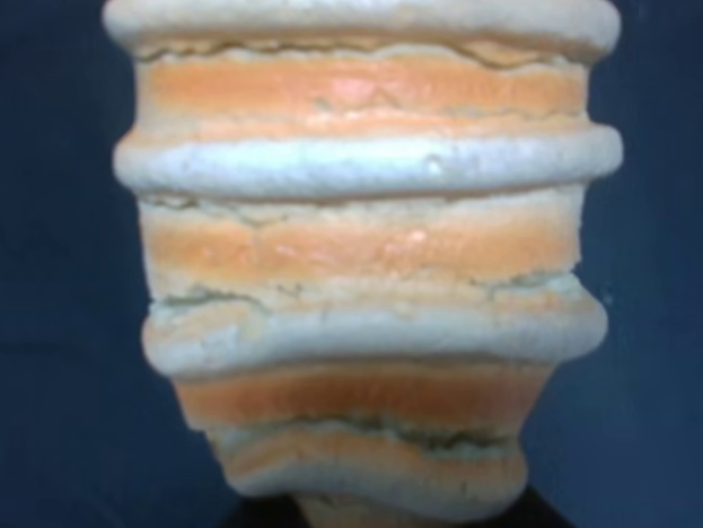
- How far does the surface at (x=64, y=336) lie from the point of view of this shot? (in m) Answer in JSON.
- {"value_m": 0.275}
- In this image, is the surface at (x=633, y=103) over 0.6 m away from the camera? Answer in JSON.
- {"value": false}
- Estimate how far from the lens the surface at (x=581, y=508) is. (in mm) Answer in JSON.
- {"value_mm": 336}
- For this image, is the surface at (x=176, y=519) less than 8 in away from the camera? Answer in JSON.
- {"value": false}
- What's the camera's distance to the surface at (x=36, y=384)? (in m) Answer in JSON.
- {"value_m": 0.281}
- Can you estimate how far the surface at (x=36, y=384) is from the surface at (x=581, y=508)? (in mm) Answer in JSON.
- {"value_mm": 255}
